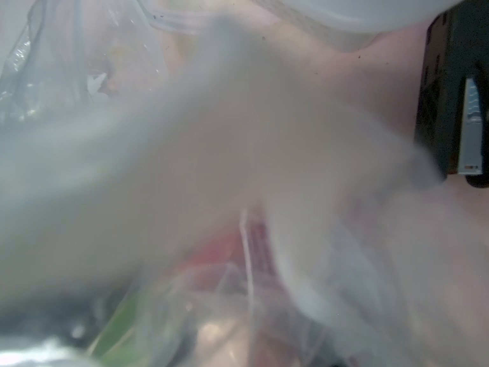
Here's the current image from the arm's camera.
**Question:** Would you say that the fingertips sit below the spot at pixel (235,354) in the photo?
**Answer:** No.

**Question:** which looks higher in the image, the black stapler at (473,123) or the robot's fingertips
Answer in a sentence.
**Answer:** In the image, the black stapler at (473,123) appears higher than the robot's fingertips.

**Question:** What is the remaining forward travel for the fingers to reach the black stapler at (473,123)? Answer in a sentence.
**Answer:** The axial distance from the jaws to the black stapler at (473,123) is 6.7 centimetres.

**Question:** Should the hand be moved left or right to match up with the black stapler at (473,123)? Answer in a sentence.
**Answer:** The side of the gripper that the black stapler at (473,123) is on is the right.

